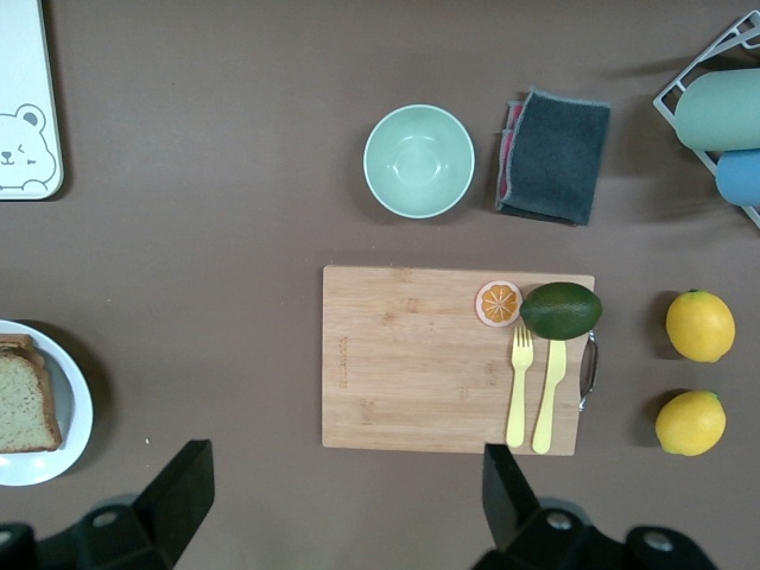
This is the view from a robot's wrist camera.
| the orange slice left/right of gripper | Right |
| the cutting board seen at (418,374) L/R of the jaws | Right |
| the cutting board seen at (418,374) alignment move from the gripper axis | Right 6 cm, down 10 cm |
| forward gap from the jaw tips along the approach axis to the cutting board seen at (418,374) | 41 cm |
